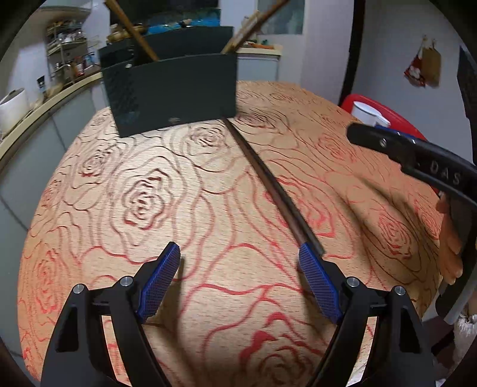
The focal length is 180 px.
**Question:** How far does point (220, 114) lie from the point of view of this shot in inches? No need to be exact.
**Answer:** 11

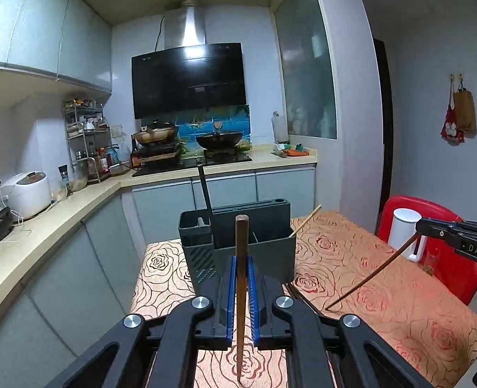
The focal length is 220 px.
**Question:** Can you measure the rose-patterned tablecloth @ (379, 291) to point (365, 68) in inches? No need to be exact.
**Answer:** 43

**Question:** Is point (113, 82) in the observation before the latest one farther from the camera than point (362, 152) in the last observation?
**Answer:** no

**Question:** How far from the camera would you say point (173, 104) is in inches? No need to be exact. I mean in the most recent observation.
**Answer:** 58

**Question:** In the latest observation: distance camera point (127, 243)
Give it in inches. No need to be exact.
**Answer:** 46

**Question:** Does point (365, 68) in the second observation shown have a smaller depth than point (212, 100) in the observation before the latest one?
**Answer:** no

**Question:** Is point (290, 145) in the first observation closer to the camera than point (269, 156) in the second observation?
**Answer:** yes

